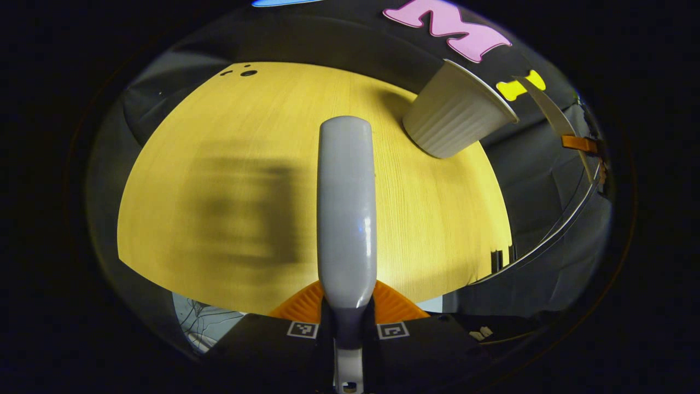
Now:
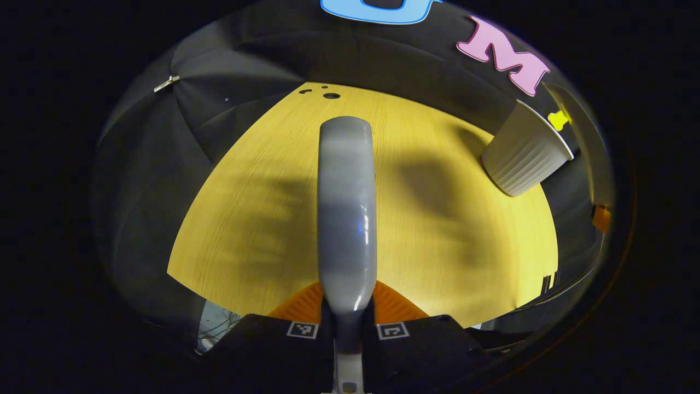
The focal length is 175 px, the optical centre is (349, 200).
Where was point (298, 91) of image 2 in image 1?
[220, 73]
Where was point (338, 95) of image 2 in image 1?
[255, 72]
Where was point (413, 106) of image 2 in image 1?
[334, 74]
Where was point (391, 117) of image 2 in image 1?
[300, 87]
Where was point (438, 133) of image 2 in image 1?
[352, 98]
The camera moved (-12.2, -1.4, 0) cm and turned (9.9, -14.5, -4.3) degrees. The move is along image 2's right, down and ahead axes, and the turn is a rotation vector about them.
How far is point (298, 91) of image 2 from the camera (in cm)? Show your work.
In image 1: (220, 73)
Lens distortion: too large to triangulate
Depth by eye ≈ 46.4 cm
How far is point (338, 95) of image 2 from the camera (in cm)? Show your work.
In image 1: (255, 72)
Lens distortion: too large to triangulate
Depth by eye ≈ 46.0 cm
